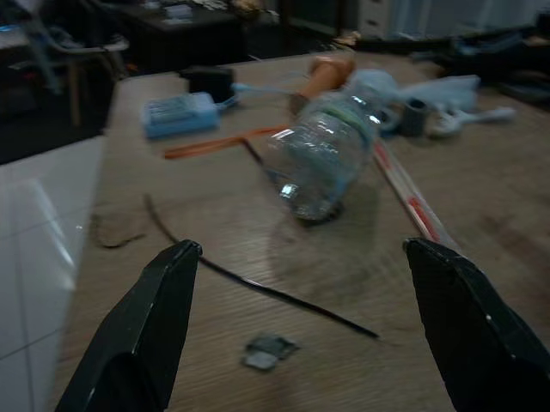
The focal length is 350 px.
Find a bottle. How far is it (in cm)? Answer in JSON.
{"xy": [314, 159], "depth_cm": 24.4}
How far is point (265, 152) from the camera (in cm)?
33.7
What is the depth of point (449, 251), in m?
0.092
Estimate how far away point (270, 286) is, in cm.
22.0
